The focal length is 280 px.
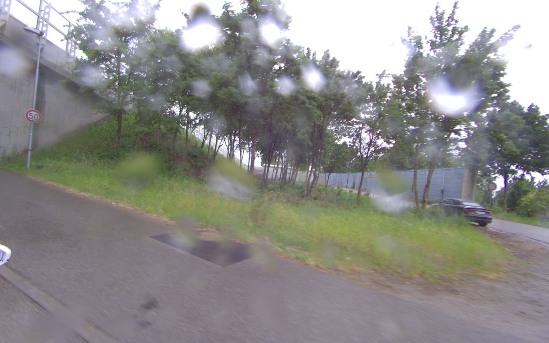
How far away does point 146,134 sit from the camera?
24707 millimetres

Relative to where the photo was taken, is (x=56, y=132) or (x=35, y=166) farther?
(x=56, y=132)

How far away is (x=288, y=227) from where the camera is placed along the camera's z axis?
22.9ft

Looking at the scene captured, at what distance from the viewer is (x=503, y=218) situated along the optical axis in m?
23.5

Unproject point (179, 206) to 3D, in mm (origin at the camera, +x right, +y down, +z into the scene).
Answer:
(-2819, 772, 8274)

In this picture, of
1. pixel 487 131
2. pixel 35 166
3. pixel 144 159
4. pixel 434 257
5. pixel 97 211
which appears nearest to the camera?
pixel 434 257

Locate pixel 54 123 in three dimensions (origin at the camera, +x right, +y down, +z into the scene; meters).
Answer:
(-16.15, -3.91, 20.57)

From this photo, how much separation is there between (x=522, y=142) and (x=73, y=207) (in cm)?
3023

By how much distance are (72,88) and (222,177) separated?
524 inches

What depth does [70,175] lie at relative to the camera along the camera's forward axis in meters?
12.3

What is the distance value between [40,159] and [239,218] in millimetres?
16411

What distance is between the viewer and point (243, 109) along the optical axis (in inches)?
396

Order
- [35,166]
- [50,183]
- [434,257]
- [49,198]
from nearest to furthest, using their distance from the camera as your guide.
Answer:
[434,257] < [49,198] < [50,183] < [35,166]

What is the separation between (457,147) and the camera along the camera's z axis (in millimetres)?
12304

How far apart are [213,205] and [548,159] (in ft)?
97.6

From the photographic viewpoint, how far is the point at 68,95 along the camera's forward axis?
854 inches

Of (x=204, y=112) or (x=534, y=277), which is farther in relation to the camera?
(x=204, y=112)

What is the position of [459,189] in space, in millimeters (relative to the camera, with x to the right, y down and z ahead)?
(20160, 1102, 30979)

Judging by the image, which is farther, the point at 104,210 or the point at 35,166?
the point at 35,166

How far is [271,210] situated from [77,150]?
1675cm

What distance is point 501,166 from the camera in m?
24.4

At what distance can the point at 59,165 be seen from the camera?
14.2 meters

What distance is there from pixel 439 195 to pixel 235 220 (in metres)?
34.8
